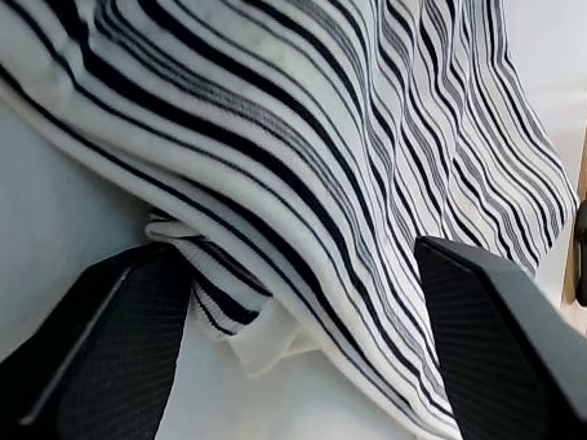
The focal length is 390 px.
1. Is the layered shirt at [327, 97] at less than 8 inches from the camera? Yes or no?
yes
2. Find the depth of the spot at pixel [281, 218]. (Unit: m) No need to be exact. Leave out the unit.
0.08
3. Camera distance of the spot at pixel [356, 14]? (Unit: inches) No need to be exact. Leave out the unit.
4
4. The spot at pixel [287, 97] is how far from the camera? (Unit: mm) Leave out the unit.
87
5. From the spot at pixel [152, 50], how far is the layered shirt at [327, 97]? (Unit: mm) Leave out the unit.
39
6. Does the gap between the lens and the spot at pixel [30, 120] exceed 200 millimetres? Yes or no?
no
